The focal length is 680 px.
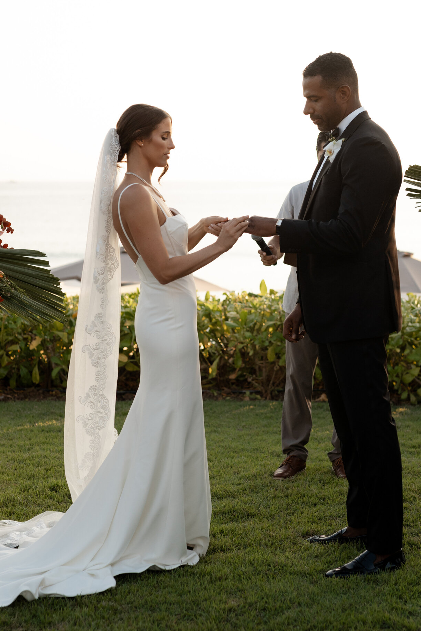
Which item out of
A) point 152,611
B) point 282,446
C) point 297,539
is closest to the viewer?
point 152,611

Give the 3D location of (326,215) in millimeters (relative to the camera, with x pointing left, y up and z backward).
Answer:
(-566, 490, -3294)

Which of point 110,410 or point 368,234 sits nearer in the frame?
point 368,234

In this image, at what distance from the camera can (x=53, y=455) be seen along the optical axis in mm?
5280

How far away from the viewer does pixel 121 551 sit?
3.34 meters

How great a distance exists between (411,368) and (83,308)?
4013 millimetres

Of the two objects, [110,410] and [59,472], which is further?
[59,472]

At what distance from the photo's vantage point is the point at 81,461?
3.94m

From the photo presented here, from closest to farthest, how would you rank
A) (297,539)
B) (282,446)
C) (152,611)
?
(152,611)
(297,539)
(282,446)

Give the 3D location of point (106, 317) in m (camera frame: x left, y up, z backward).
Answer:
(0.59, -0.01, -3.86)

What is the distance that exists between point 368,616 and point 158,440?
128 cm

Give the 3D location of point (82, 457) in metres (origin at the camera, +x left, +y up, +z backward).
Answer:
(0.74, -0.82, -3.93)

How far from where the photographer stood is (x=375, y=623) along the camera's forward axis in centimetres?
276

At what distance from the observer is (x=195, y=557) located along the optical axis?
345cm

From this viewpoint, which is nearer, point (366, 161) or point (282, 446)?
point (366, 161)

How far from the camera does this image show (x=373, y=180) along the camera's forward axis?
3.04 metres

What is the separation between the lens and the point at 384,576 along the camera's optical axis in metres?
3.17

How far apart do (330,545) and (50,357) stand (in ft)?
14.3

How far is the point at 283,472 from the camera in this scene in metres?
4.73

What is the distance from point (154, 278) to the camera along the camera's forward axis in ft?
11.7

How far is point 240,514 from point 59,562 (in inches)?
47.6

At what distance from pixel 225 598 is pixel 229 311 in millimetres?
4522

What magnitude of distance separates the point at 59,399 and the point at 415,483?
3966 mm
